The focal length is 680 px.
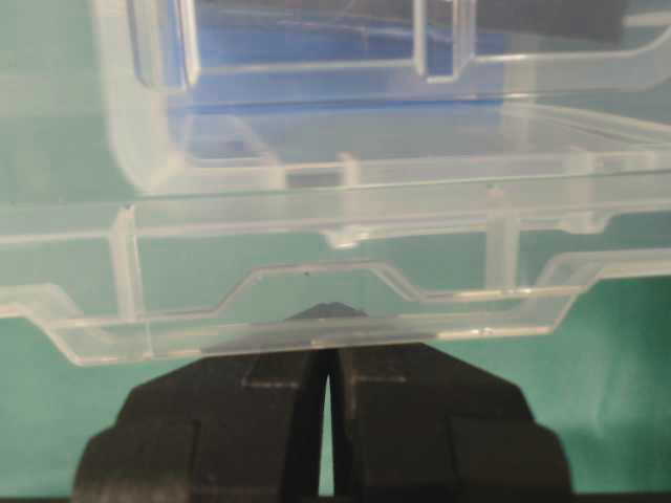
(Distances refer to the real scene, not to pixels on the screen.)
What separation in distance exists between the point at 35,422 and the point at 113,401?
0.042m

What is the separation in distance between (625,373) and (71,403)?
324mm

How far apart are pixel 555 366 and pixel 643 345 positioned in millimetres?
58

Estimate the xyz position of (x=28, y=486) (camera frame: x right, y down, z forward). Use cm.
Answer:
(-16.2, 12.1, 36.4)

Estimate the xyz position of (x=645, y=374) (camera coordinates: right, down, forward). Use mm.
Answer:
(195, 71, 423)

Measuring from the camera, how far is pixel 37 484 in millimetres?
365

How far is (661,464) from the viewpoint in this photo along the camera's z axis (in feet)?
1.443

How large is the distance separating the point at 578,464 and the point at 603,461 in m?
0.017

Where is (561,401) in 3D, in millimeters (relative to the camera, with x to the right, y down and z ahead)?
(141, 86, 416)

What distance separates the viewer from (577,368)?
1.357ft

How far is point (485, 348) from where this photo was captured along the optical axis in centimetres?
39.3

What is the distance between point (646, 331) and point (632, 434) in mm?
69

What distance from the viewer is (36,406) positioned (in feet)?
1.170

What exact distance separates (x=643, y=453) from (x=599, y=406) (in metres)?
0.049

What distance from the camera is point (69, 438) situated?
36.3 cm

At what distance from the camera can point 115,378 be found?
1.171 feet

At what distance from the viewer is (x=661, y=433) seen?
433 mm

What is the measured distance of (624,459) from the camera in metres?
0.435
